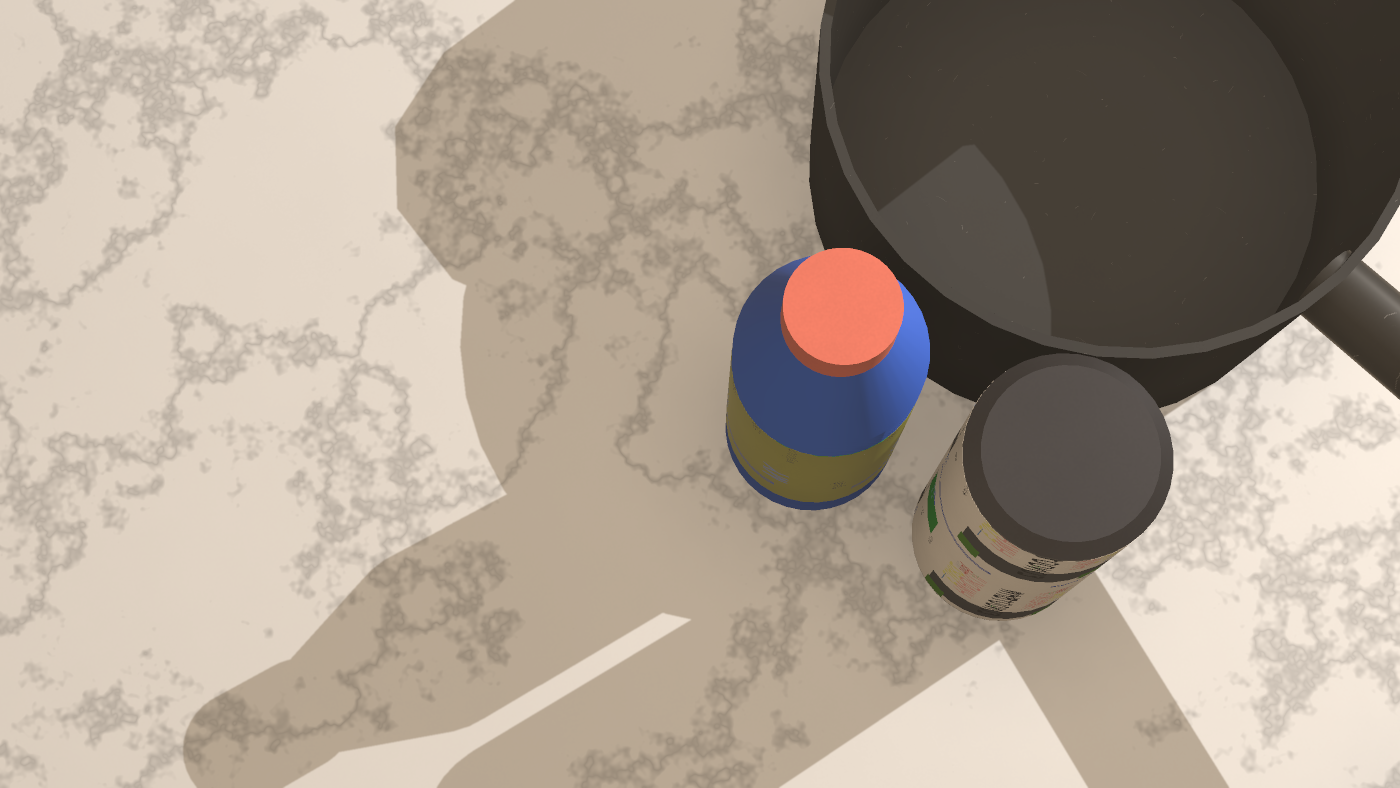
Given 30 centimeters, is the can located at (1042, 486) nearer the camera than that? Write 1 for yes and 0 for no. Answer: 0
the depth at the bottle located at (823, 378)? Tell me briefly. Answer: Along the camera's viewing axis, the bottle located at (823, 378) is 56.0 centimeters out.
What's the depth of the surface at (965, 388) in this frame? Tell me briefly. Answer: The surface at (965, 388) lies at roughly 67.7 centimeters from the camera.
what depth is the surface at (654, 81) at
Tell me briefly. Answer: The surface at (654, 81) has a depth from the camera of 71.1 centimeters.
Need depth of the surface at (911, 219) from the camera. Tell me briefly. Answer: The surface at (911, 219) has a depth from the camera of 69.8 centimeters.
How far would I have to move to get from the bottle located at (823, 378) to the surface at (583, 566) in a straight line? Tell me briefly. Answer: distance from the bottle located at (823, 378) to the surface at (583, 566) is roughly 14.6 centimeters
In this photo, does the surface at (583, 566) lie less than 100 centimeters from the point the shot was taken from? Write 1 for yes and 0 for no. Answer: 1
